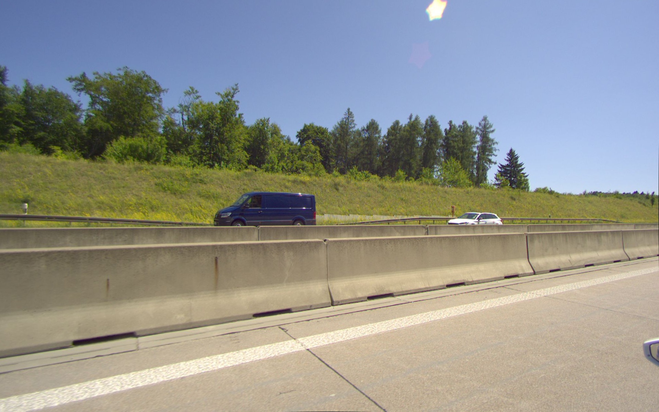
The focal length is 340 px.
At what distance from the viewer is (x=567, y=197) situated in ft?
227

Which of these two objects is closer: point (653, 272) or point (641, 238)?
point (653, 272)

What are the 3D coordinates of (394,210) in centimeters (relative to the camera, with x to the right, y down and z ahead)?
(704, 25, 3778)

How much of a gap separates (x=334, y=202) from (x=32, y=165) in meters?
23.5

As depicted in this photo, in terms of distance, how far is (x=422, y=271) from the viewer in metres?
6.69

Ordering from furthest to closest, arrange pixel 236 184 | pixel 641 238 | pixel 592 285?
pixel 236 184
pixel 641 238
pixel 592 285

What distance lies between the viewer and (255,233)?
27.8 ft

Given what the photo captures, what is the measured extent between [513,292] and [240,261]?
4894 mm

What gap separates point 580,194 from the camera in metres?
73.6

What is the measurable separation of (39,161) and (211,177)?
501 inches

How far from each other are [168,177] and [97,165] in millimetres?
5431

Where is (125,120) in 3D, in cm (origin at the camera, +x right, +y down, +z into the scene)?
(-3484, -1421, 5696)

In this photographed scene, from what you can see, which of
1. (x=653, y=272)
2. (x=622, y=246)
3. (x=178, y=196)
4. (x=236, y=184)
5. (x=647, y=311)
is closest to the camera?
(x=647, y=311)

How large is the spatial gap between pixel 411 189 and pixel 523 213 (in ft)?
64.2

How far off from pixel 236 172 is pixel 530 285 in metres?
31.2

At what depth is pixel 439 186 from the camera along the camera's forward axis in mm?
50143

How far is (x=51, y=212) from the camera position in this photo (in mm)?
18717

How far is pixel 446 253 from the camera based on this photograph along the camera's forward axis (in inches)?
281

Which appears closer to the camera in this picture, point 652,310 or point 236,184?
point 652,310

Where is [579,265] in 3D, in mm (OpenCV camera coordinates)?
(7010, 1553, 9561)

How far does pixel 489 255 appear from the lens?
7.87 meters

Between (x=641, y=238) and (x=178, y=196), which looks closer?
(x=641, y=238)

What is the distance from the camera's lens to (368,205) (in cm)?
3784
